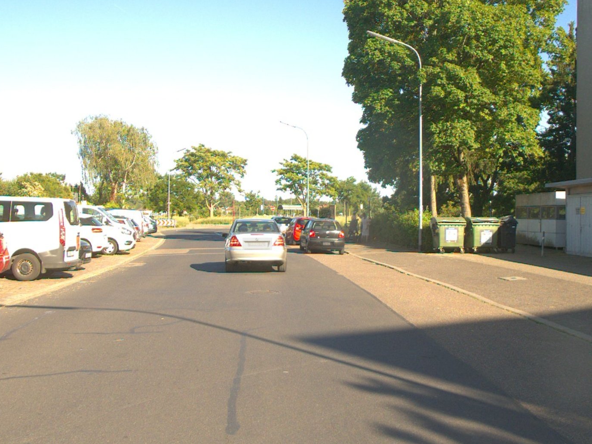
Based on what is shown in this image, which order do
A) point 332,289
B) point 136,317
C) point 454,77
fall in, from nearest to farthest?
point 136,317 → point 332,289 → point 454,77

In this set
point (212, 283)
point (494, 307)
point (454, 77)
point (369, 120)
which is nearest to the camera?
point (494, 307)

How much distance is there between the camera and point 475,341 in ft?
28.4

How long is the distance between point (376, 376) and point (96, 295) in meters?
8.49

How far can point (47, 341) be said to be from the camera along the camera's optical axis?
338 inches

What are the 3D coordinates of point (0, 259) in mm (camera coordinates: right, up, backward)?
(-6171, -742, -14400)

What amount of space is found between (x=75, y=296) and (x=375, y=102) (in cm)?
2070

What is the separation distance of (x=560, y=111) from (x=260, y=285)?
4944cm

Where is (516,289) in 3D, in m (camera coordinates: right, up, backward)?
(4.74, -1.39, -15.00)

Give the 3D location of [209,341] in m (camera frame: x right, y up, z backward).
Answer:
(-1.04, -1.37, -8.38)

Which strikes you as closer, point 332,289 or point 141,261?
point 332,289

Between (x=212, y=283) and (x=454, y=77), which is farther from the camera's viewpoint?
(x=454, y=77)

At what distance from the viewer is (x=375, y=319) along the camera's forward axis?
1054 centimetres

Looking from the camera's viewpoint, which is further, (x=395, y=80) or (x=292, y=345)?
(x=395, y=80)

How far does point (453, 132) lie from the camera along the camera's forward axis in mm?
29926

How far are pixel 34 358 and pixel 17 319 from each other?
317cm

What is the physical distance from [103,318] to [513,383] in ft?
21.0

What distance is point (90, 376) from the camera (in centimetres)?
670

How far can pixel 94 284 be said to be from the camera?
1615cm

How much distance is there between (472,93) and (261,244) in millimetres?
15189

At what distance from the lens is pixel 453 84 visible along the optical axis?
2906 centimetres

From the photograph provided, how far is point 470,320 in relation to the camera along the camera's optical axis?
10.5 m

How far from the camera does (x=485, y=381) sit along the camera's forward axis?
21.5 ft
